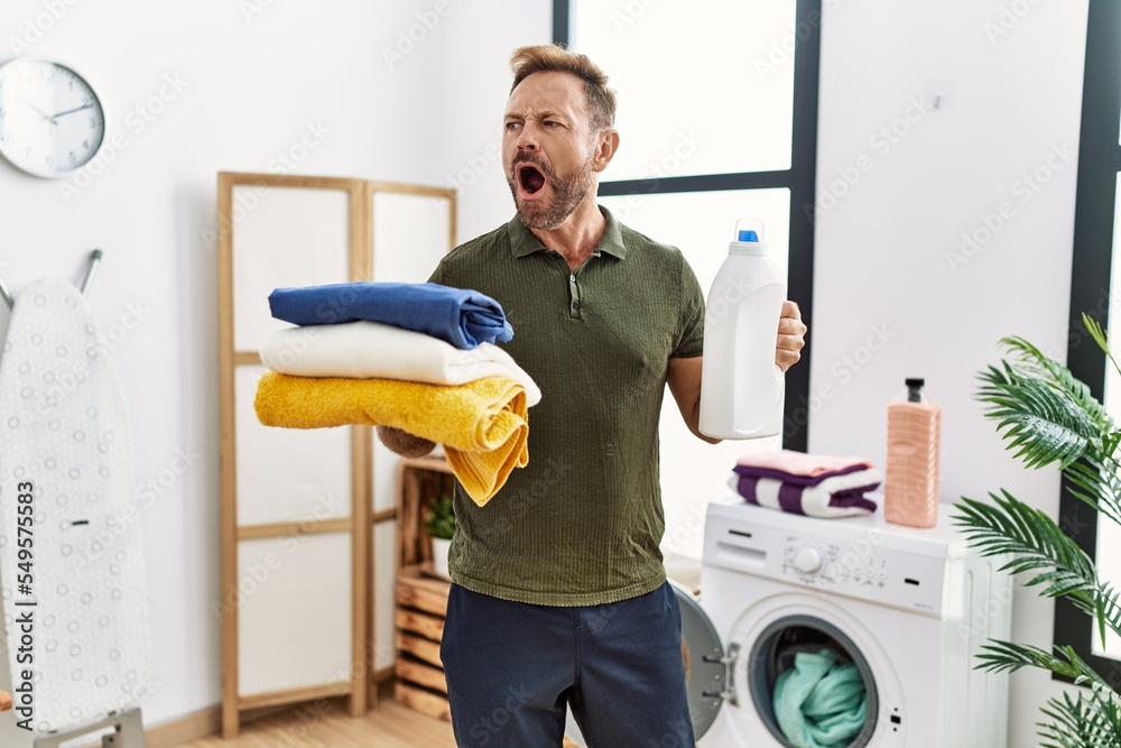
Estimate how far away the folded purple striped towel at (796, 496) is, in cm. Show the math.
Edges: (728, 484), (881, 480)
Actual size ≈ 35.4 cm
Size in pixels = √((881 − 728)² + (484 − 480)²) = 153 px
Focal length ≈ 950 px
Depth = focal length × actual size ÷ size in pixels = 950 × 35.4 ÷ 153 = 219.8 cm
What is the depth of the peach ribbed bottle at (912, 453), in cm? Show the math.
Edges: (915, 377), (910, 527)
Actual size ≈ 33.7 cm
Size in pixels = √((915 − 910)² + (527 − 377)²) = 150 px
Depth = focal length × actual size ÷ size in pixels = 950 × 33.7 ÷ 150 = 213.4 cm
